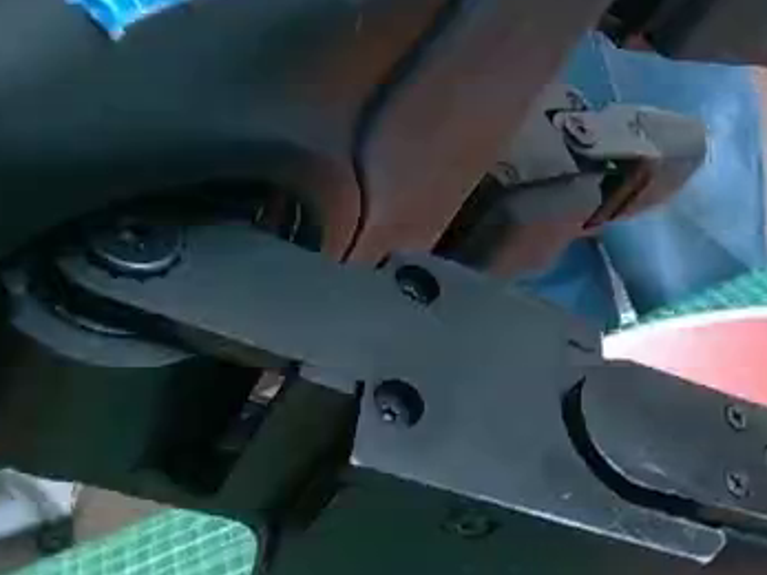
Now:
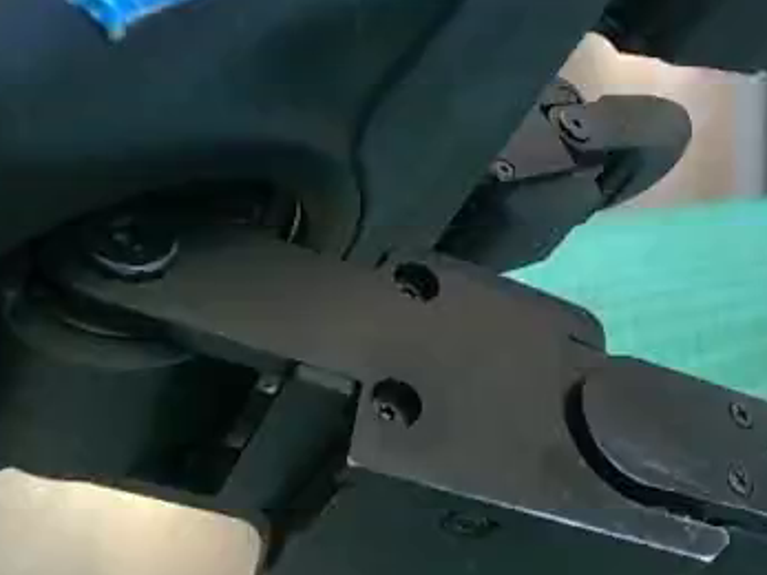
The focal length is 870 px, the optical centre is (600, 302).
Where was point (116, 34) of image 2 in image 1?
on the gripper
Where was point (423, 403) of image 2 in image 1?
on the gripper
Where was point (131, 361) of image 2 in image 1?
on the gripper
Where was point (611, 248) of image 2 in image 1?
out of view
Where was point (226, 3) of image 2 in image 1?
on the gripper
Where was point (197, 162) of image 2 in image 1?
on the gripper
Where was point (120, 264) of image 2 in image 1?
on the gripper
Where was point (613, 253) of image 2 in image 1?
out of view
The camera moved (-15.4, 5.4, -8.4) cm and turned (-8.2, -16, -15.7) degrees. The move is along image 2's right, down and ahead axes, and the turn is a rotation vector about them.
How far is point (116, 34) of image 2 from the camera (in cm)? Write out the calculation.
Match in image 1: it moves with the camera, so can't triangulate
Depth by eye ≈ 5.1 cm
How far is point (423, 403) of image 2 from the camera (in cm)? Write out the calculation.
Match in image 1: it moves with the camera, so can't triangulate
Depth by eye ≈ 6.9 cm
